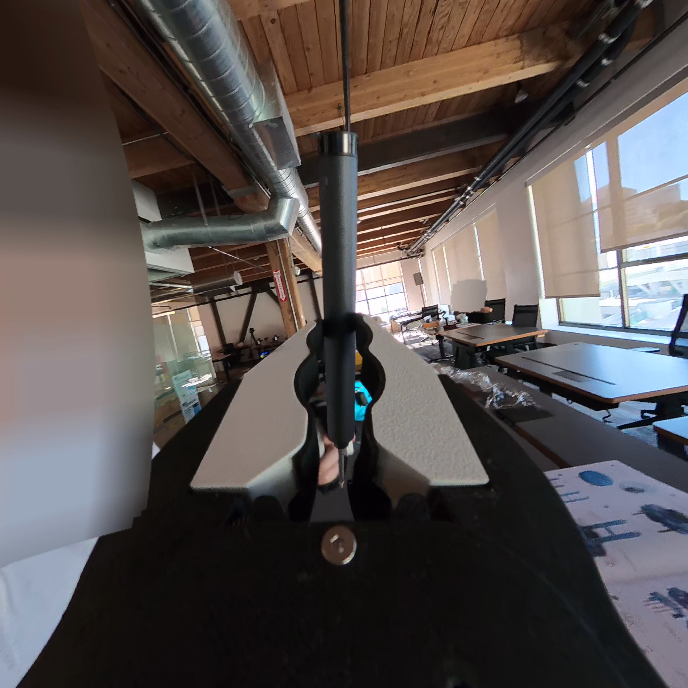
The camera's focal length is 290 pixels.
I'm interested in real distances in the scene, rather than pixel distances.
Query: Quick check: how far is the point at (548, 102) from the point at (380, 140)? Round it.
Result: Approx. 6 ft.
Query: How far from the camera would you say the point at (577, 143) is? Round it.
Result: Approx. 12 ft.
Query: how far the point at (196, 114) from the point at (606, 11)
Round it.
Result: Approx. 11 ft.
